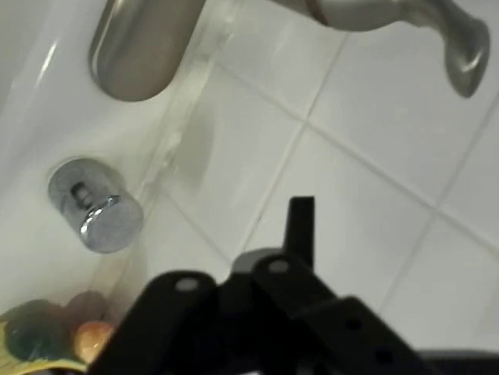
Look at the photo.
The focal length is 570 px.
the short chrome cylinder z-depth - 35.8 centimetres
the short chrome cylinder length - 7.3 centimetres
true width of the short chrome cylinder - 4.2 centimetres
